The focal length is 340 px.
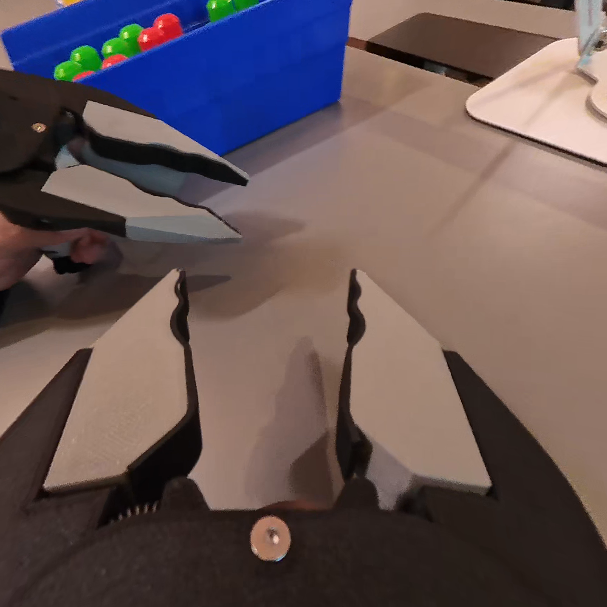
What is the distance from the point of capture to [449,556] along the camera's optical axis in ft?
0.17

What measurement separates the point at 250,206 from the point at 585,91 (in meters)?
0.29

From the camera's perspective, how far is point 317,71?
0.32m

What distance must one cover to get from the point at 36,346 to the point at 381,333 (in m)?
0.24

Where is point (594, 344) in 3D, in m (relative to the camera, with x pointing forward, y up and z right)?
(0.192, -0.021, 0.146)

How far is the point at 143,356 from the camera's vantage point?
8.4 centimetres

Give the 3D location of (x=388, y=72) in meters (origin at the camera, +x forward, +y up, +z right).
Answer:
(0.379, 0.248, 0.087)

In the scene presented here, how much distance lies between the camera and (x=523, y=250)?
0.755 feet

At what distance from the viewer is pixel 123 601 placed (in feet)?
0.14

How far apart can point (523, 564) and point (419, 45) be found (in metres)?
0.49

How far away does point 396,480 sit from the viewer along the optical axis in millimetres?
66

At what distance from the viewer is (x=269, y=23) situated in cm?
26.1

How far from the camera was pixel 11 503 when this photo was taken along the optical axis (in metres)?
0.05

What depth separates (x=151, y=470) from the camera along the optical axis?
0.06 m

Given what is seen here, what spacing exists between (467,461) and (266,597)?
0.04m

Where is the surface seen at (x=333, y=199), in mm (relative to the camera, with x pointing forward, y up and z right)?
(275, 82, 21)
